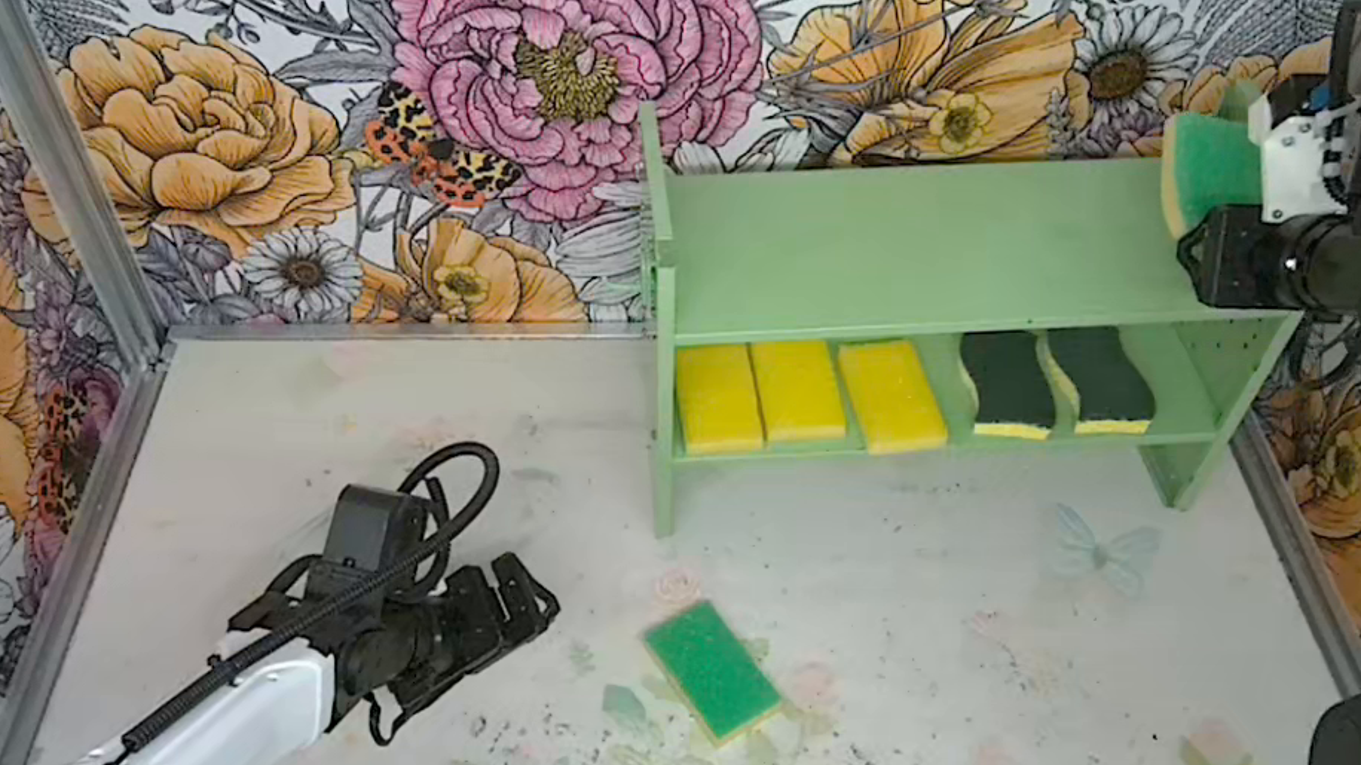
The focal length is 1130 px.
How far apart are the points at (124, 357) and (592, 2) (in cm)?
66.2
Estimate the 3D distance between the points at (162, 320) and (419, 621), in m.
0.693
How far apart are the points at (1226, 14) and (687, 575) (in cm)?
70.2
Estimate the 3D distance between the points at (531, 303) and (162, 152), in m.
0.404
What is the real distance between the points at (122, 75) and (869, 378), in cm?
74.4
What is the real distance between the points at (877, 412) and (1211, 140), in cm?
32.7
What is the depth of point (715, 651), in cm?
96.9
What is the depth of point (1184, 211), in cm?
82.3
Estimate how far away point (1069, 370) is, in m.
1.018
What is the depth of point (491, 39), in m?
1.027
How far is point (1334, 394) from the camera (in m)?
1.097
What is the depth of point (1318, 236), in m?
0.677
